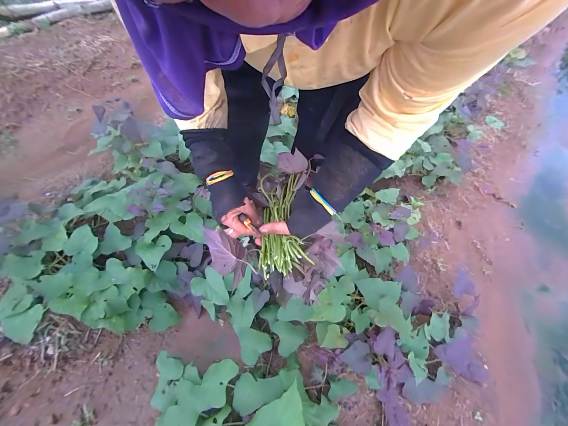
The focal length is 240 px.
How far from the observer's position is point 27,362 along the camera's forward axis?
0.674 metres

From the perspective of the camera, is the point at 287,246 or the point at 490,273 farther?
the point at 490,273

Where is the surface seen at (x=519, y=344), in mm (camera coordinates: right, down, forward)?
(829, 462, 847)

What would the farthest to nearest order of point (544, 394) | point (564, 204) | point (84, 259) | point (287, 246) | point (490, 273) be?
point (564, 204), point (490, 273), point (544, 394), point (84, 259), point (287, 246)

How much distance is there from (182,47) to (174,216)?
0.722m

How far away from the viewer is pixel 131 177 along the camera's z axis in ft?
2.934

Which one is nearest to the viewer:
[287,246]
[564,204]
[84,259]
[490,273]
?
[287,246]

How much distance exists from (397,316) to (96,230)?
3.229 ft

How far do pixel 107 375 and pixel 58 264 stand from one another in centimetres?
36.6

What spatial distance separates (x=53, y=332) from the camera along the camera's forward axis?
682 mm

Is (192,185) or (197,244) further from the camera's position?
(192,185)

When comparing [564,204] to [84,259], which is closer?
[84,259]

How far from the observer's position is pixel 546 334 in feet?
2.876

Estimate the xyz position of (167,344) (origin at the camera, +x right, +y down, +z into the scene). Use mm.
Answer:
(-378, 426, 778)

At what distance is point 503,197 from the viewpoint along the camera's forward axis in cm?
121.9

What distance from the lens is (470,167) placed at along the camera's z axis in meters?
1.273

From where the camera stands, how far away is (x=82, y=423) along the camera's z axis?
0.636 m

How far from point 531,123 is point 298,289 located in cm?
217.9

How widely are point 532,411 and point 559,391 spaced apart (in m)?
0.127

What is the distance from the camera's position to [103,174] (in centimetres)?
102.4

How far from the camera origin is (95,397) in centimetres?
68.6

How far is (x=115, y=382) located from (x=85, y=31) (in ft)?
7.932

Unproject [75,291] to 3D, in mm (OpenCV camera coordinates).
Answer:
(-566, 213, 654)
